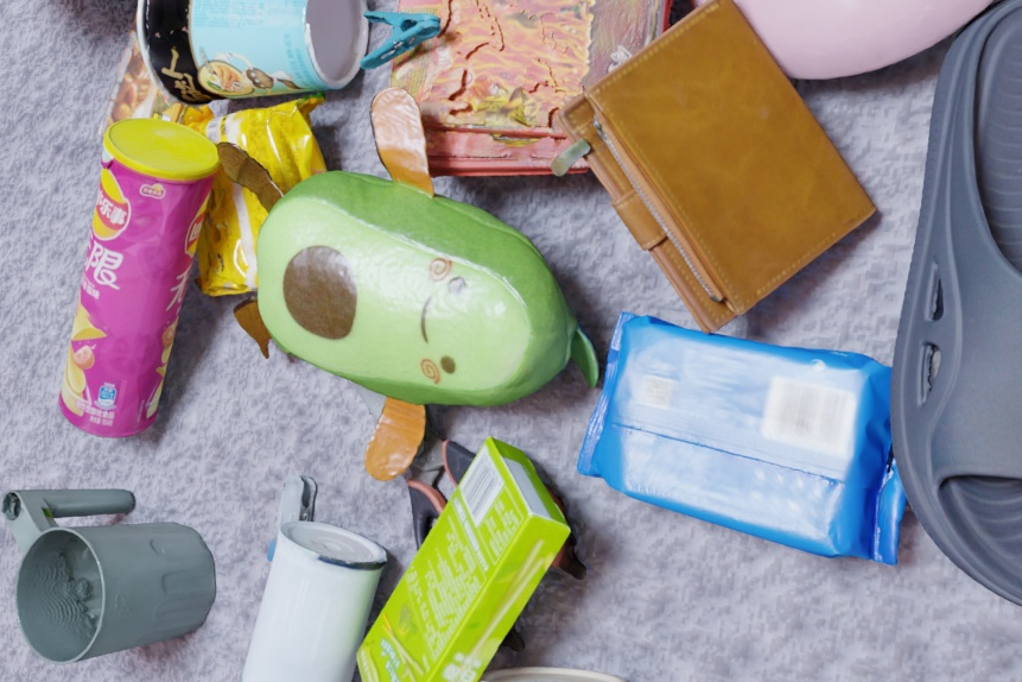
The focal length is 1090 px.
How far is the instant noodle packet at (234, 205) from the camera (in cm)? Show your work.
Edge pixels: (249, 109), (249, 292)
Real size across the line of sight ≈ 12.0 cm
Size in pixels = 292 - 109 = 183 px
Distance from the camera = focal length * real size / size in pixels = 1090 * 12.0 / 183 = 71.5 cm
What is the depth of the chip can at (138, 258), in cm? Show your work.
Edge pixels: (167, 121), (112, 438)
Real size across the line of sight ≈ 21.1 cm
Size in pixels = sqrt((167 - 112)^2 + (438 - 121)^2) = 322 px
Distance from the camera = focal length * real size / size in pixels = 1090 * 21.1 / 322 = 71.4 cm
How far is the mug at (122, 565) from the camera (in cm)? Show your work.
Edge pixels: (17, 576), (215, 576)
Real size across the line of sight ≈ 13.2 cm
Size in pixels = 215 - 17 = 198 px
Distance from the camera = focal length * real size / size in pixels = 1090 * 13.2 / 198 = 72.7 cm
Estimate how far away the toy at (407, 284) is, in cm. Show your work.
Edge pixels: (221, 142), (405, 470)
Real size across the line of sight ≈ 21.0 cm
Size in pixels = sqrt((405 - 221)^2 + (470 - 142)^2) = 376 px
Distance from the camera = focal length * real size / size in pixels = 1090 * 21.0 / 376 = 60.9 cm
